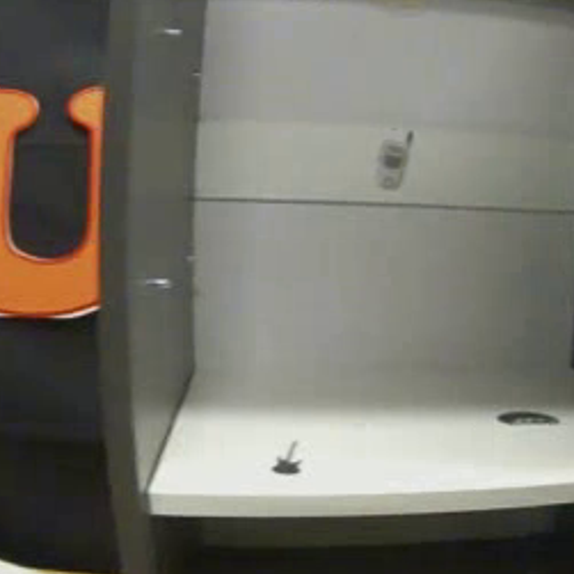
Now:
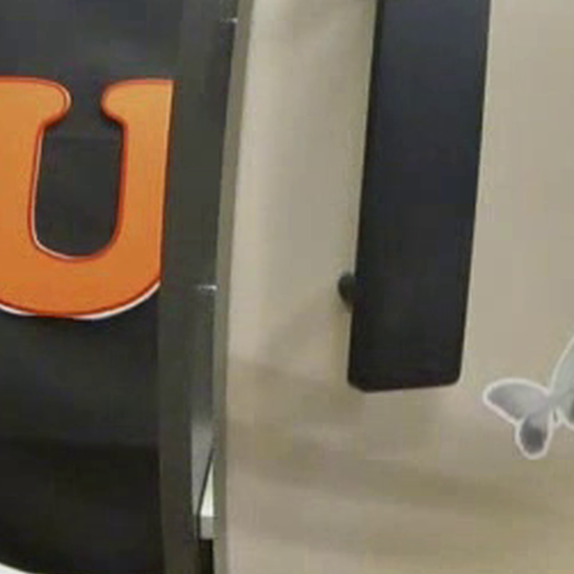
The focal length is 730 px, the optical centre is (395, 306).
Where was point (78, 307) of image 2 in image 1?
[53, 307]
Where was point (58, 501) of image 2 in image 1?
[32, 494]
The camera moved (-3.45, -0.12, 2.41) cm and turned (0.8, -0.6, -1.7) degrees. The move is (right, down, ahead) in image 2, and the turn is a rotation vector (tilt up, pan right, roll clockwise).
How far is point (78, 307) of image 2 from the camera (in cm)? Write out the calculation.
Same point in image 1: (53, 307)
Lens distortion: too large to triangulate
Estimated depth ≈ 72.0 cm
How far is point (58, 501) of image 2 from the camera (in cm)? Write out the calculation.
Same point in image 1: (32, 494)
Lens distortion: too large to triangulate
Estimated depth ≈ 74.0 cm
